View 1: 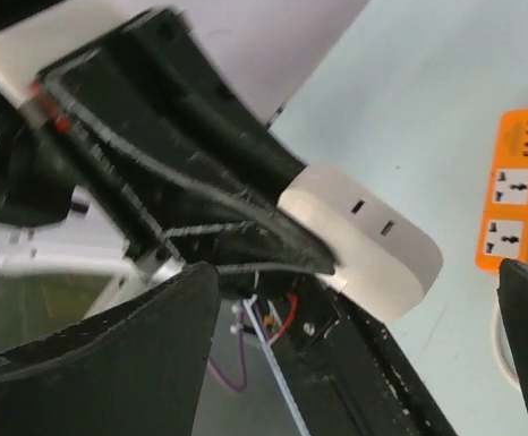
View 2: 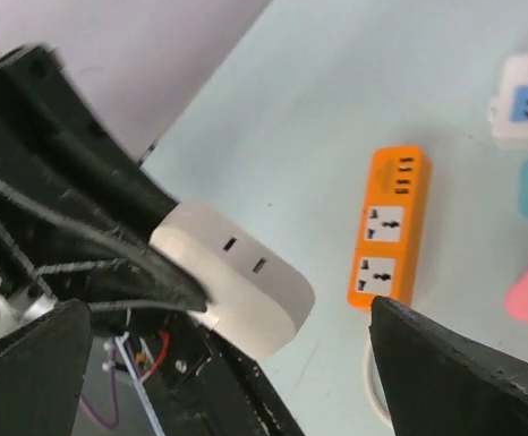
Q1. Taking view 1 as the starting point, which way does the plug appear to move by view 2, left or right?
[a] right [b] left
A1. [b] left

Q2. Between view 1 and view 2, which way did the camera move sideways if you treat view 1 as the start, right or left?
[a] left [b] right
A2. [b] right

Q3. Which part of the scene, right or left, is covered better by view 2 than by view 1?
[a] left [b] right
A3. [b] right

